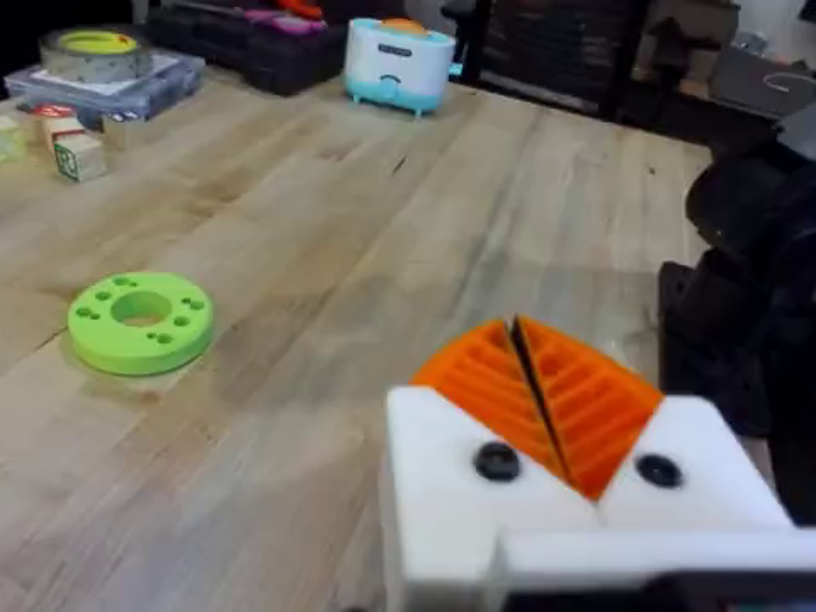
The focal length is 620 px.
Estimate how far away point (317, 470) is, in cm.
34.3
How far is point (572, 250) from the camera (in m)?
0.579
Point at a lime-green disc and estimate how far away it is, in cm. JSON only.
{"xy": [141, 313], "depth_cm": 41.7}
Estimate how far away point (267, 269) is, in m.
0.488
